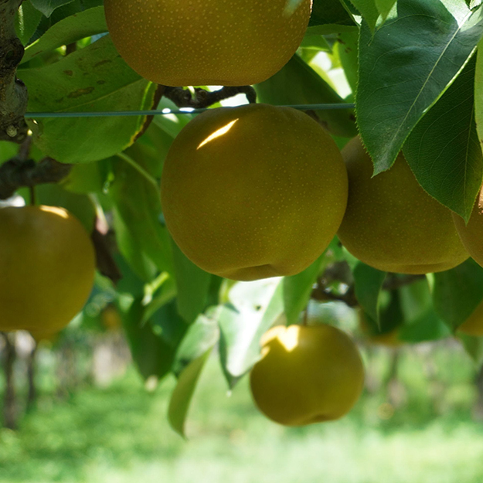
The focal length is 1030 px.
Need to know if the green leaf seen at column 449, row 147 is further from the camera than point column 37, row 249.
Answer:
No
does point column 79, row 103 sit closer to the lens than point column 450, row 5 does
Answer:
No
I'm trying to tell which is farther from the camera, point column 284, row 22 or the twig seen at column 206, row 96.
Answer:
The twig seen at column 206, row 96
